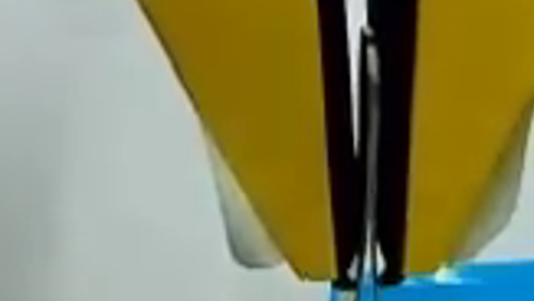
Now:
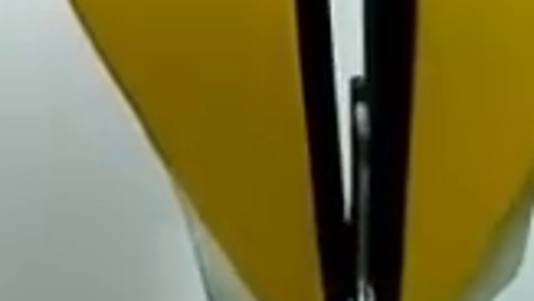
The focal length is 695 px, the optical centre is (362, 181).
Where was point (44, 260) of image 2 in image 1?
out of view
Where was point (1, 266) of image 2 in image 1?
out of view
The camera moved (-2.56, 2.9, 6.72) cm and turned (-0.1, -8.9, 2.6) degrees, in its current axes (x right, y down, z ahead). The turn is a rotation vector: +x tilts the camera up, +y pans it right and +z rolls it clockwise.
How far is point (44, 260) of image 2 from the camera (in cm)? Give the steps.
Match in image 1: out of view, so can't triangulate
Depth ≈ 19.1 cm
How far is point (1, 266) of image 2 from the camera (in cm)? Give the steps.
Match in image 1: out of view, so can't triangulate
Depth ≈ 18.9 cm
